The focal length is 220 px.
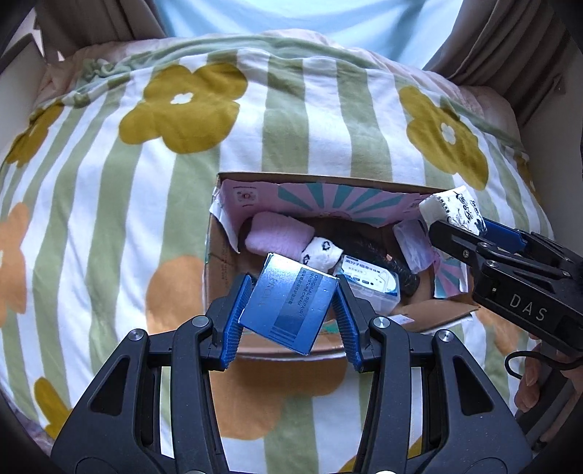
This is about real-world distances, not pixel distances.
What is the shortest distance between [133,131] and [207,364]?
0.440 m

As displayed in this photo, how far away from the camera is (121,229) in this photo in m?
0.279

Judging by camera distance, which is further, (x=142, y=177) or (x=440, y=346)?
(x=142, y=177)

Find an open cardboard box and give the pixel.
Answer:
(226,265)

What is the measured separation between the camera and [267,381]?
0.248 metres

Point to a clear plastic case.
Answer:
(370,284)

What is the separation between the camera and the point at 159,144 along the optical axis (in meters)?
0.311

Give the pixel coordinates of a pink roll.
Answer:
(278, 237)

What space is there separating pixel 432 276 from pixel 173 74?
0.646m

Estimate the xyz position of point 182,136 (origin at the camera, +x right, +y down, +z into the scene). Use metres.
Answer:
(-0.181, -0.165, 0.316)

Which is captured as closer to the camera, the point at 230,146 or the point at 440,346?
the point at 440,346

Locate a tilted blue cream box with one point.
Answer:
(289, 302)

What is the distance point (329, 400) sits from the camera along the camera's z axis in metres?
0.236

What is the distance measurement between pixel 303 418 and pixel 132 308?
28.4cm

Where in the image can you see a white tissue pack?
[454, 211]

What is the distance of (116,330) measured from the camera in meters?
0.242

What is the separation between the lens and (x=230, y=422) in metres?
0.218

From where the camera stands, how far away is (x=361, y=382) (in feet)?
0.810

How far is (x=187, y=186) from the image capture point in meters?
0.301

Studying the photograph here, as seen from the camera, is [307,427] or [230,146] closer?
[307,427]

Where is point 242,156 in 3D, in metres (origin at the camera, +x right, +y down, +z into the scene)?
(-0.072, -0.118, 0.314)

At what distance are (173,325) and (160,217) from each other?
15.4 cm
